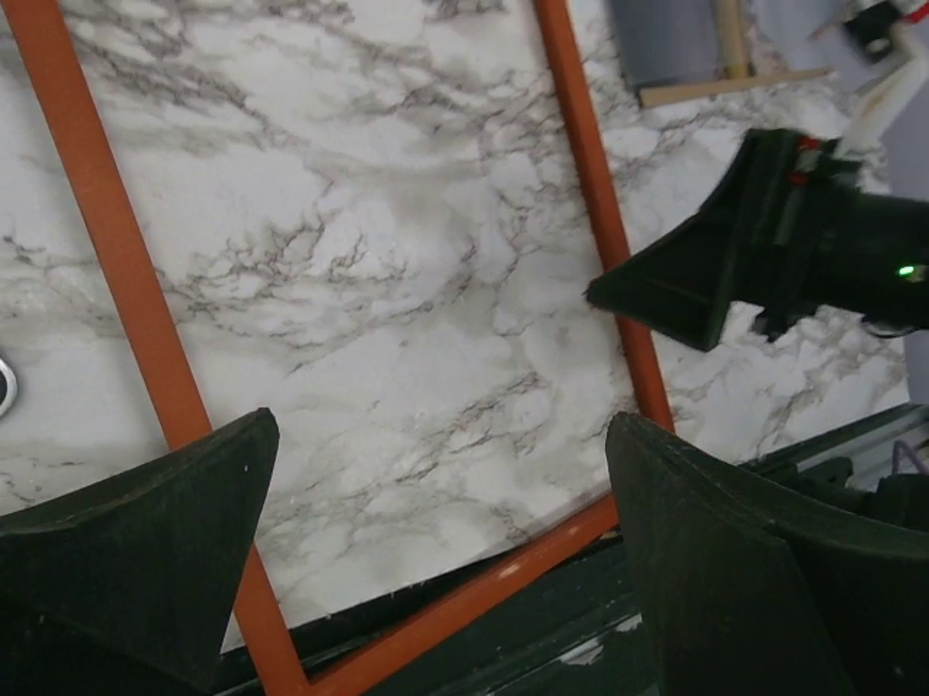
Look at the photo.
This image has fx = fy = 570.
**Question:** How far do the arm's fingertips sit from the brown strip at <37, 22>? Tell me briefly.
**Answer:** About 27.4 cm.

